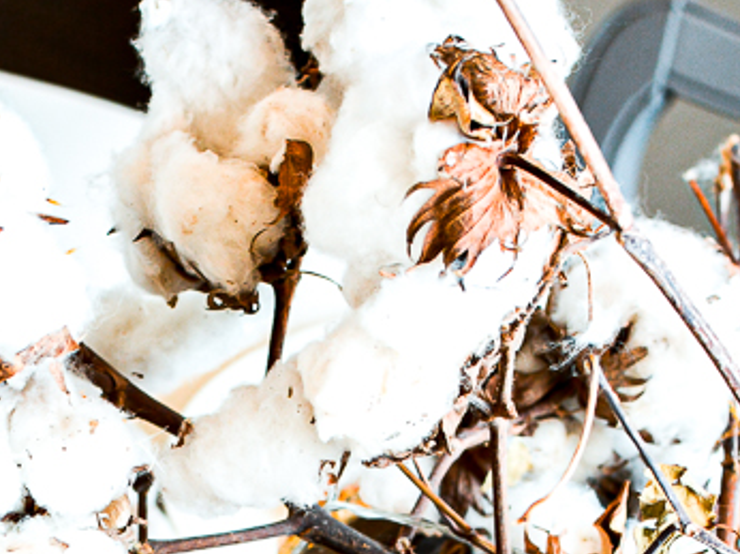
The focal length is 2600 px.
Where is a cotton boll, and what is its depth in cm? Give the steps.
Position in the image: (413, 347)
Edge pixels: (317, 428), (548, 236)
Size in the image = sqrt((548 - 317)**2 + (428 - 236)**2) = 300 px
Physical size ~ 7.3 cm
Distance from the camera = focal length * physical size / size in the image = 2600 * 7.3 / 300 = 63.3 cm
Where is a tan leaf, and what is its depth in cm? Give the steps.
Position in the image: (469, 206)
Edge pixels: (435, 259), (501, 150)
Size in the image = sqrt((501 - 435)**2 + (259 - 150)**2) = 127 px
Physical size ~ 3.0 cm
Distance from the camera = focal length * physical size / size in the image = 2600 * 3.0 / 127 = 61.4 cm
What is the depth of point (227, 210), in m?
0.678
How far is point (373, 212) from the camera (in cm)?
63.1
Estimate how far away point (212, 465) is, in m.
0.681
